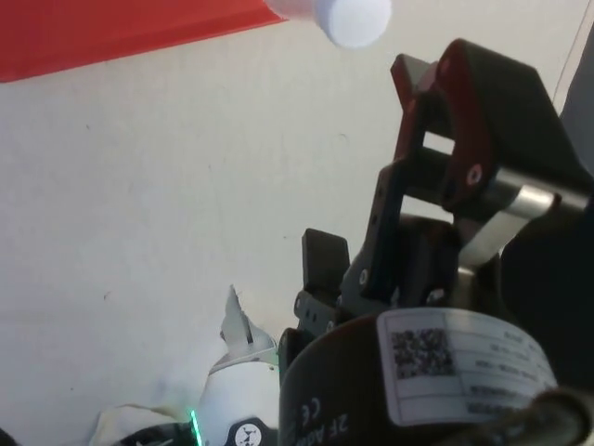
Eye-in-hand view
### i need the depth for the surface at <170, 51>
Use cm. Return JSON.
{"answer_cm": 47.9}

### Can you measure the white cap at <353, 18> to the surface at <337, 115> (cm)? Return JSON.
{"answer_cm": 34.2}

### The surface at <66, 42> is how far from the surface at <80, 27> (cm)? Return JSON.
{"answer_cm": 1.7}

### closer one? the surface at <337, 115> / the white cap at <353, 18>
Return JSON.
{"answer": "white cap at <353, 18>"}

